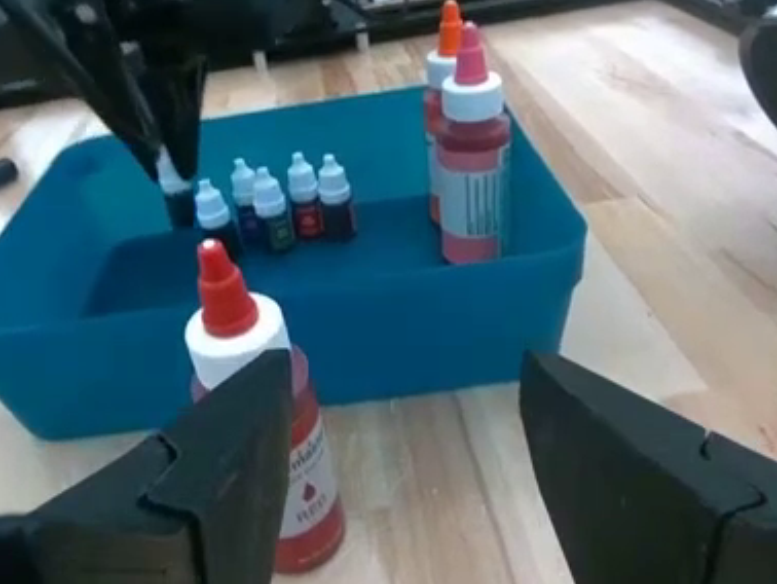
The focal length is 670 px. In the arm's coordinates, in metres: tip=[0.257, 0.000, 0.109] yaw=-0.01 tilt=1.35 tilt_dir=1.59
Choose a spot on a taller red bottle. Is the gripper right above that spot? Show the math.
Taller red bottle: pixel (239, 325)
Where the gripper would land: below the image
Error right in the image ≈ -0.042 m
Error up in the image ≈ 0.057 m
Image right, in the arm's axes = (cos(yaw), sin(yaw)) = (cos(-0.01), sin(-0.01)) = (1.000, -0.010)
Image up, in the arm's axes = (-sin(yaw), cos(yaw)) = (0.010, 1.000)
Move = error right · image right + error up · image up = -0.042 · (1.000, -0.010) + 0.057 · (0.010, 1.000) = (-0.041, 0.057) m
Goal = tip + move = (0.257, 0.000) + (-0.041, 0.057) = (0.216, 0.057) m
Distance to move = √((-0.041)² + 0.057²) = 0.070 m
Lined up (within 0.02 m)? 0.070 ≥ 0.02, so no
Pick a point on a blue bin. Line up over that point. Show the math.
Blue bin: pixel (46, 340)
Where the gripper would land: below the image
Error right in the image ≈ -0.126 m
Error up in the image ≈ 0.104 m
Image right, in the arm's axes = (cos(yaw), sin(yaw)) = (cos(-0.01), sin(-0.01)) = (1.000, -0.010)
Image up, in the arm's axes = (-sin(yaw), cos(yaw)) = (0.010, 1.000)
Move = error right · image right + error up · image up = -0.126 · (1.000, -0.010) + 0.104 · (0.010, 1.000) = (-0.125, 0.105) m
Goal = tip + move = (0.257, 0.000) + (-0.125, 0.105) = (0.132, 0.105) m
Distance to move = √((-0.125)² + 0.105²) = 0.163 m
Lined up before the move (within 0.02 m)? 0.163 ≥ 0.02, so no
